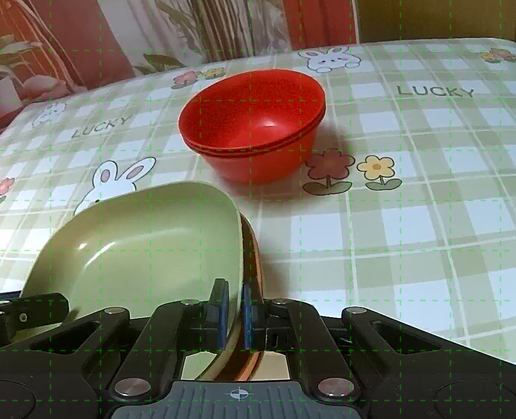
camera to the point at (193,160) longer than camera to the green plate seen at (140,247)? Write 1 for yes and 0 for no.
1
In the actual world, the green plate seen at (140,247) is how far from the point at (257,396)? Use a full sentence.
The point at (257,396) lies at a distance from the green plate seen at (140,247) of about 0.174 m.
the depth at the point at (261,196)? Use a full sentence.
Along the camera's viewing axis, the point at (261,196) is 0.277 m out.
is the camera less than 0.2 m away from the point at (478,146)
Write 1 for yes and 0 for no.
0
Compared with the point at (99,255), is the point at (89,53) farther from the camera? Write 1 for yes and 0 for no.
1
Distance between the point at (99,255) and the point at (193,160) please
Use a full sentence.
The estimated distance from the point at (193,160) to the point at (99,255) is 0.144 m.
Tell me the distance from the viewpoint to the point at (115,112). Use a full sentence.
The z-distance from the camera to the point at (115,112) is 0.441 m.
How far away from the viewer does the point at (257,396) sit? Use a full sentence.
From the viewpoint of this photo, the point at (257,396) is 0.055 m away.
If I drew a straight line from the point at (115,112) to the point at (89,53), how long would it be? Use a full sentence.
The 3D distance between the point at (115,112) and the point at (89,53) comes to 0.205 m.
